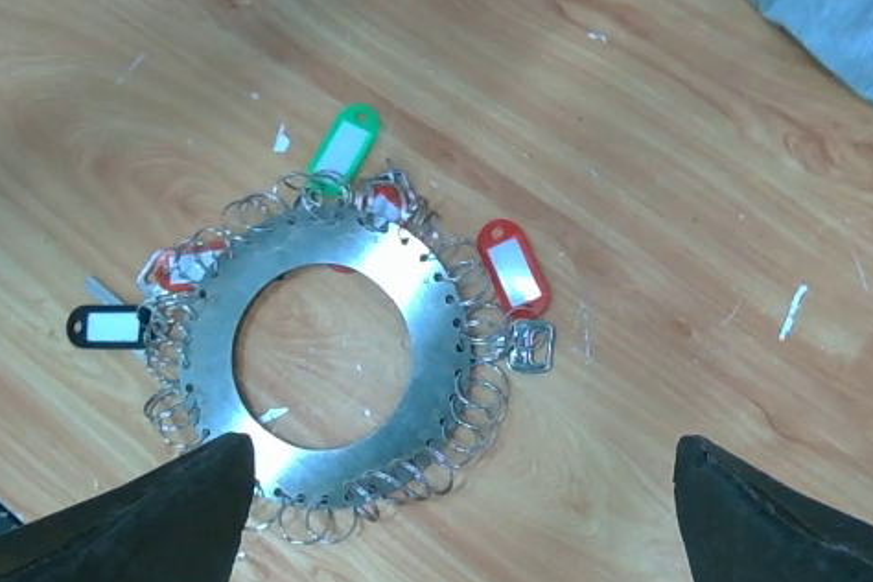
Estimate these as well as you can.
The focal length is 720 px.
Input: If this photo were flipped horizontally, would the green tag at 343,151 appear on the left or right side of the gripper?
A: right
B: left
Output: A
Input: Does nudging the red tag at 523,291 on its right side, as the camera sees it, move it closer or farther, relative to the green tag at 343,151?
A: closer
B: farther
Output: A
